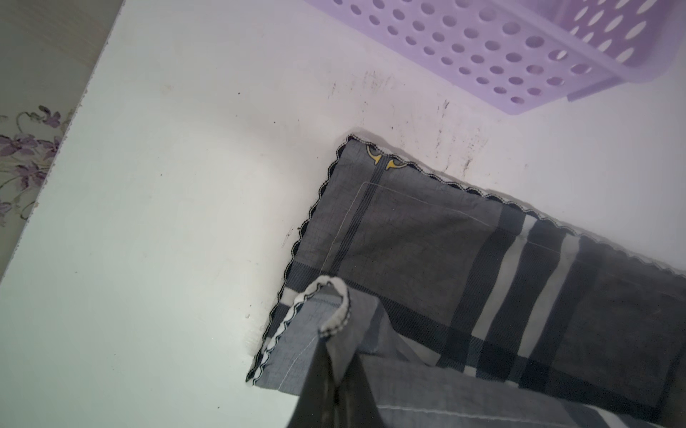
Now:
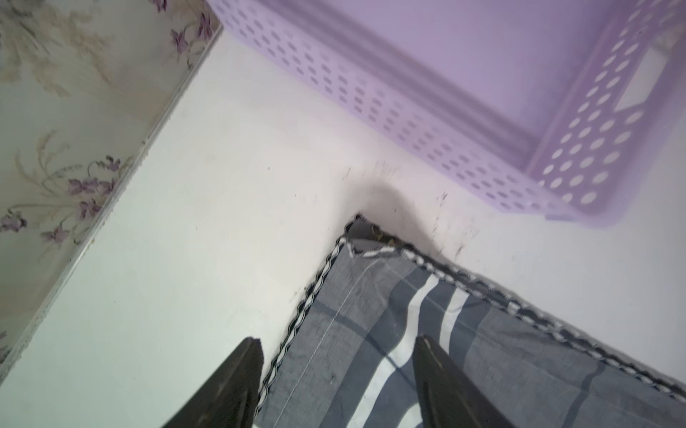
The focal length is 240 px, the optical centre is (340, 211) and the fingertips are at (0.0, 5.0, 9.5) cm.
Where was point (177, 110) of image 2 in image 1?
[114, 29]
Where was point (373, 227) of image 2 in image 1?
[368, 147]
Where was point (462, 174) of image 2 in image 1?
[467, 65]
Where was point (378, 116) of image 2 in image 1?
[362, 2]
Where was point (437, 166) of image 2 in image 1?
[436, 63]
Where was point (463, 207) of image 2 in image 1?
[468, 115]
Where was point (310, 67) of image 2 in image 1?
out of view
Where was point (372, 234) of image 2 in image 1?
[368, 156]
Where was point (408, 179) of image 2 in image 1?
[404, 88]
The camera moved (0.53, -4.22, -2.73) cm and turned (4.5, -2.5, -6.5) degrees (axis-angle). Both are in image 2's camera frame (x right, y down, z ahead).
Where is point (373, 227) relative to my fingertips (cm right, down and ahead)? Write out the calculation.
In image 1: (368, 147)
Lens distortion: small, but non-square pixels can throw off triangulation
Depth ≈ 22.0 cm
Right of the camera = (x - centre x) * depth / focal length = (373 - 340) * 22.0 / 240 = 3.0 cm
Down from the camera = (y - centre y) * depth / focal length = (227 - 211) * 22.0 / 240 = 1.5 cm
From the fingertips = (right, down, depth) - fingertips = (3.0, 1.5, 22.0) - (0.0, 5.0, 9.5) = (3.0, -3.5, 12.5) cm
Between the fingers? no
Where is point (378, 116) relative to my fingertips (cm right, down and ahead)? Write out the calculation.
In image 1: (362, 2)
Lens distortion: small
Without the rotation = (362, 2) rotated by (-4.5, 2.5, 6.5) degrees = (392, 36)
Parallax in y = 36 - 116 = -80 px
Pixels from centre = 36 - 211 = -175 px
Depth = (focal length * move down - pixels from centre * move ahead) / parallax = (240 * (-4.22) - (-175) * (-2.73)) / (-80) = (-1012.8 - 477.75) / (-80) = -1490.55 / (-80) = 18.6 cm
Right of the camera ≈ 2.9 cm
Down from the camera ≈ -6.9 cm
From the fingertips = (right, down, depth) - fingertips = (2.9, -6.9, 18.6) - (0.0, 5.0, 9.5) = (2.9, -11.9, 9.1) cm
Between the fingers? no
